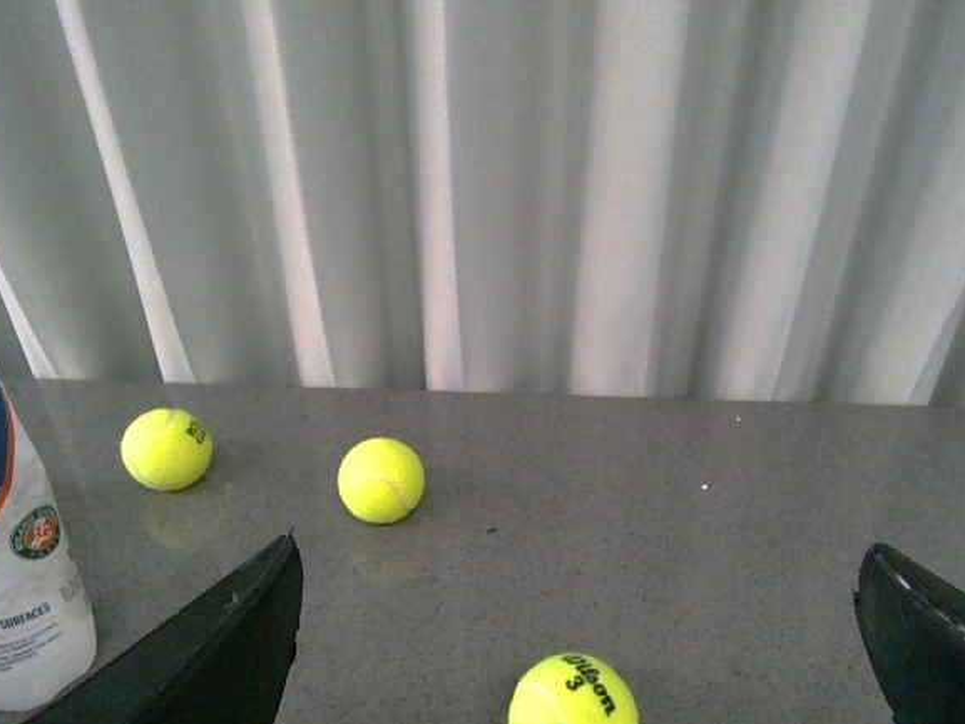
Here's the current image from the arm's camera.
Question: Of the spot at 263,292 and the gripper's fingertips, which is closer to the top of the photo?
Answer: the spot at 263,292

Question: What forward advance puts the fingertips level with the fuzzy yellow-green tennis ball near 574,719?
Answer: approx. 12.9 centimeters

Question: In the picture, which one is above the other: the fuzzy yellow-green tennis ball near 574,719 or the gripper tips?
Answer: the gripper tips

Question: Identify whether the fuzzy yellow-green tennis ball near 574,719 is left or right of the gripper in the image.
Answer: right

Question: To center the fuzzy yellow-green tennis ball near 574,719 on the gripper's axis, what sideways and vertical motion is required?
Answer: right 2.1 centimeters, down 22.4 centimeters

